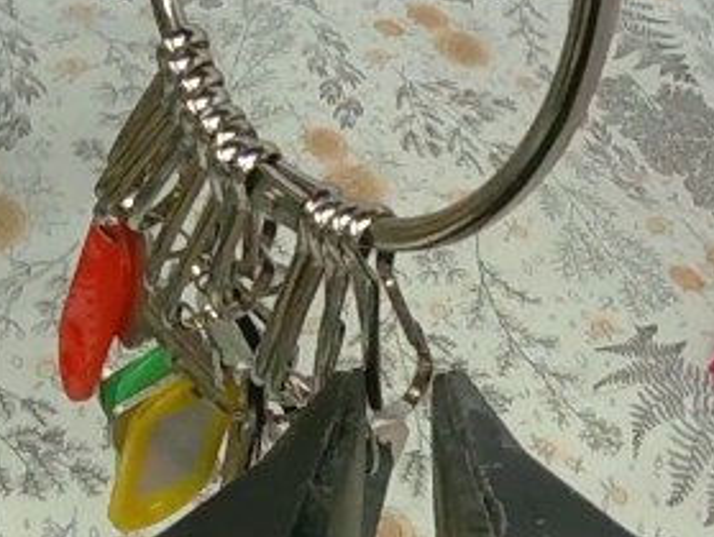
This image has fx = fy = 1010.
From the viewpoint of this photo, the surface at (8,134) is 22 inches away.
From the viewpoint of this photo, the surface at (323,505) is 4 inches away.
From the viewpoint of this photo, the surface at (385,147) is 25 inches away.
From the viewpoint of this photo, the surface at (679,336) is 22 inches away.
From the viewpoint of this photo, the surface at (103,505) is 17 inches away.
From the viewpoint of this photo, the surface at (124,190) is 7 inches away.
